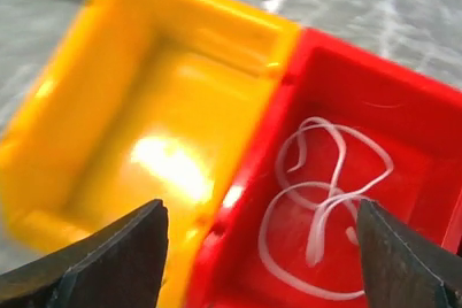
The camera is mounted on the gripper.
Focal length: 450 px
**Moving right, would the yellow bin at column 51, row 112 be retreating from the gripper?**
No

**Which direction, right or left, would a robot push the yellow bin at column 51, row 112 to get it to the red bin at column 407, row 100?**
Right

